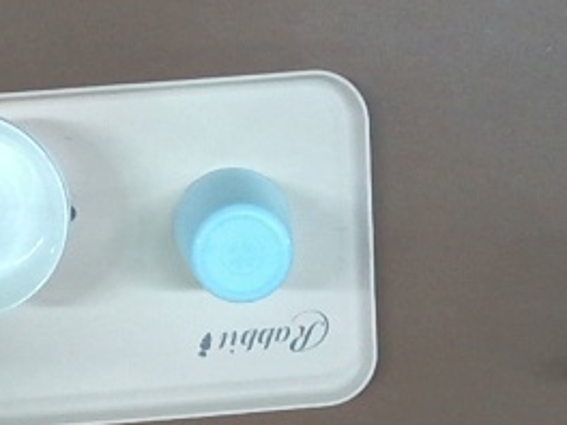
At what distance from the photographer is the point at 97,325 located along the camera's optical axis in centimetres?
53.7

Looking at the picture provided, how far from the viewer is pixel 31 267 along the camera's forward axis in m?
0.49

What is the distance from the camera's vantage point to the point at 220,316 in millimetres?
547

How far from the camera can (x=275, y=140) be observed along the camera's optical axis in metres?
0.53

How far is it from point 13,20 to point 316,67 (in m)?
0.19

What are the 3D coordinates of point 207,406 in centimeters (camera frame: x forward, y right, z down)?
(55.4, -5.2, 13.0)

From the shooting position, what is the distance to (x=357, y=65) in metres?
0.53

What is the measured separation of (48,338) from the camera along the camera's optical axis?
533 millimetres

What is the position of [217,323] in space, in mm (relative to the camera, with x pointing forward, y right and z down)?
(547, -44, 73)

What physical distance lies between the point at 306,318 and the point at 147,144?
0.508 feet

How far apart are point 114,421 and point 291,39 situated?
27.5cm

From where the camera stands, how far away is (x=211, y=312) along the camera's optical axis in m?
0.55

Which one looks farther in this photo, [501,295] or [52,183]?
[501,295]

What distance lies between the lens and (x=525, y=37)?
54.7 centimetres

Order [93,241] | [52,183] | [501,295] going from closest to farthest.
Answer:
[52,183] < [93,241] < [501,295]

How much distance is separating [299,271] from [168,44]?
0.554 ft

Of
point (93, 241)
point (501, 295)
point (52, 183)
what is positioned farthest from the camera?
point (501, 295)

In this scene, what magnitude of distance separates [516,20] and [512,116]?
0.06 meters

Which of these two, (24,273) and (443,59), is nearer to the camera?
(24,273)

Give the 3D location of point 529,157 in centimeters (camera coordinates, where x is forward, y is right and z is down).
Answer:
(56.0, 15.8, -3.6)

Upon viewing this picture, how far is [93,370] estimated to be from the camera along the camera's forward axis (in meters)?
0.54

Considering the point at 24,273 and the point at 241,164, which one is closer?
the point at 24,273

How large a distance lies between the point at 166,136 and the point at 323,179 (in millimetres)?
104
